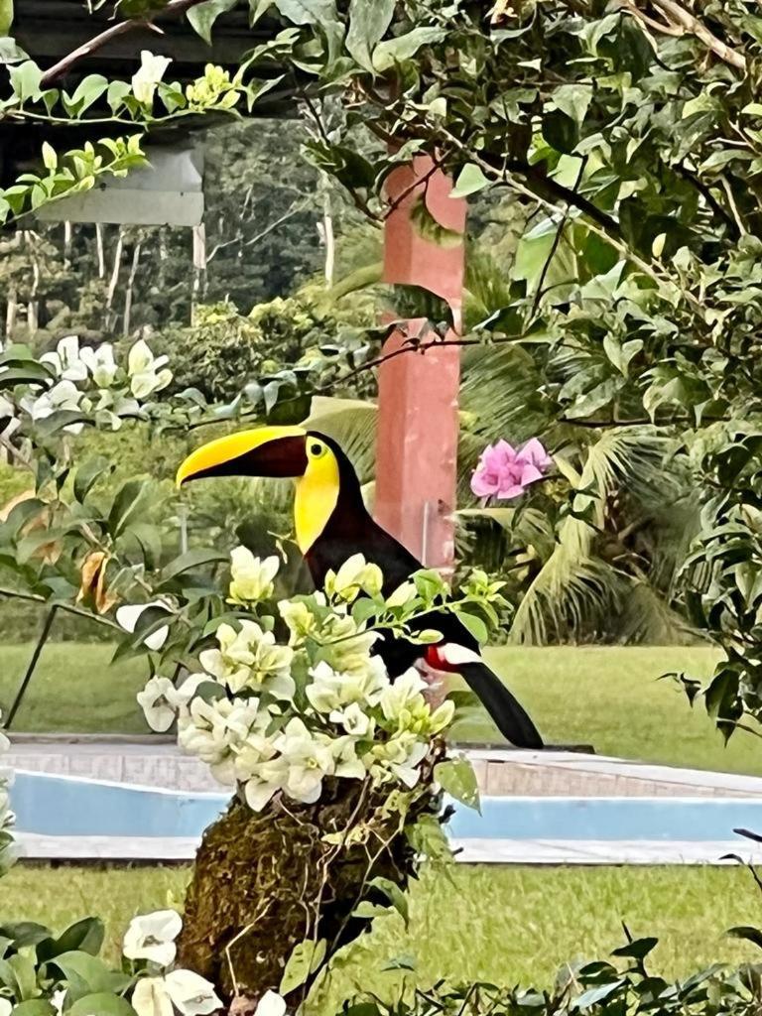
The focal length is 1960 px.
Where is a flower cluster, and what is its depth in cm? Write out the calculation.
Pixel: (300, 690)
Edges: (138, 696), (449, 702)
Size in pixels = sqrt((449 - 138)^2 + (702 - 696)^2) = 311 px
Physical size ≈ 37.8 cm
Depth = focal length * physical size / size in pixels = 1960 * 37.8 / 311 = 238.2 cm
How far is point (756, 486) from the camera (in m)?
2.426
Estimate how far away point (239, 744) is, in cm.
237.0
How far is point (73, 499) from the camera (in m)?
2.470
